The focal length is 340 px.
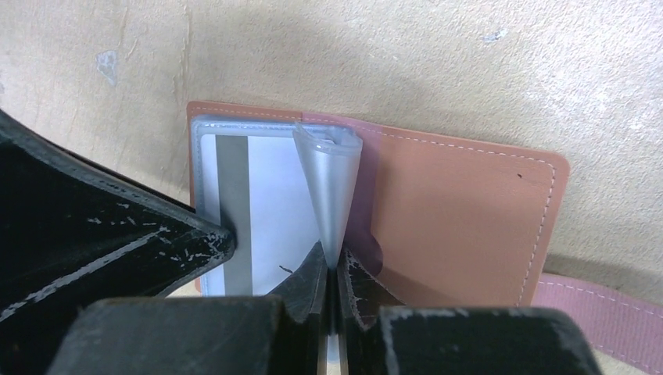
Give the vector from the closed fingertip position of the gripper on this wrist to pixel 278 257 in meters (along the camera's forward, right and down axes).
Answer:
(0.003, -0.024, 0.003)

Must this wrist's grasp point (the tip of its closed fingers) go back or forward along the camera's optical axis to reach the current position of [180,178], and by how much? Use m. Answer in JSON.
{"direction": "forward", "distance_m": 0.034}

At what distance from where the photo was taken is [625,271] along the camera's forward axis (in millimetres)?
119

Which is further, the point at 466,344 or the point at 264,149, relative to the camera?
the point at 264,149

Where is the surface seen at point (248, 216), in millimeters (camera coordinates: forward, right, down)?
(146, -39, 10)

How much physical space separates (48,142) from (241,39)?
8.7 centimetres

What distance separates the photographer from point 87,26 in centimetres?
17.8

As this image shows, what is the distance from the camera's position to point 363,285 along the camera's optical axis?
0.301 ft

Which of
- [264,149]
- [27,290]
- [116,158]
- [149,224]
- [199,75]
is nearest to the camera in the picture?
[27,290]

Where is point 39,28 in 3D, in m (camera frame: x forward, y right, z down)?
(0.191, -0.169, -0.093)

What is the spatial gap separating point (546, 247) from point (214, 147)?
12.4 centimetres

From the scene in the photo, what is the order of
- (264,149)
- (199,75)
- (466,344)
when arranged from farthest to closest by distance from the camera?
1. (199,75)
2. (264,149)
3. (466,344)

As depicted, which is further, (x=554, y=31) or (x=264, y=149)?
(x=264, y=149)

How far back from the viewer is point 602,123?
110mm

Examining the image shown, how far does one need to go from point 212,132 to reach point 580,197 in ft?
0.455

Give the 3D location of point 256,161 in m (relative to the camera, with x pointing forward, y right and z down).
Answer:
(0.139, -0.033, -0.013)

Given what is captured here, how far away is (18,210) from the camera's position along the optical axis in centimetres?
8.8

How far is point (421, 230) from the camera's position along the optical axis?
0.120 m

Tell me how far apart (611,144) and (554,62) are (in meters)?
0.033

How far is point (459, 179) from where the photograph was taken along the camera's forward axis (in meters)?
0.110

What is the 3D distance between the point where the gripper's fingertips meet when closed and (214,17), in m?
0.117

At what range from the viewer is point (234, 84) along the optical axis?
0.509 feet

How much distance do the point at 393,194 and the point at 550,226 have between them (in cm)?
5.0

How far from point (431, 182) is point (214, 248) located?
88 millimetres

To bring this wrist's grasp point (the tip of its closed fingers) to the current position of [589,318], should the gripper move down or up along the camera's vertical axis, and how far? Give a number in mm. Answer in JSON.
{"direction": "down", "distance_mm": 20}

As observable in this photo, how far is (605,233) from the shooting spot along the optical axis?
0.387ft

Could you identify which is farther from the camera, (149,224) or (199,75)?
(199,75)
